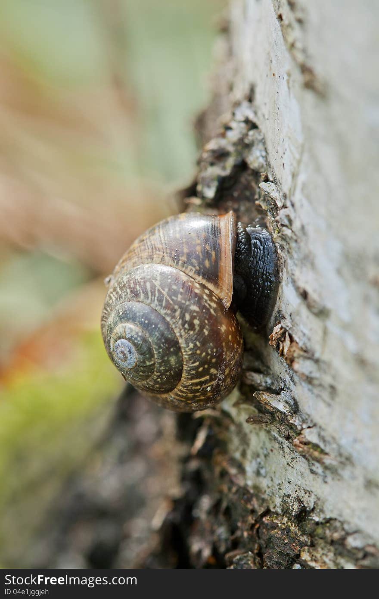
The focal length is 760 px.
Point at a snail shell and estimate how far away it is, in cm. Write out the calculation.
Position in the image: (176, 313)
Edge pixels: (171, 408), (182, 213)
Size in the image = √((182 − 171)² + (408 − 213)²) = 195 px
Physical size ≈ 2.1 cm
Depth = focal length × physical size / size in the image = 760 × 2.1 / 195 = 8.2 cm
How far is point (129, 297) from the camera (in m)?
0.084
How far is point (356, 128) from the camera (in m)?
0.060
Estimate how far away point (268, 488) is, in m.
0.082
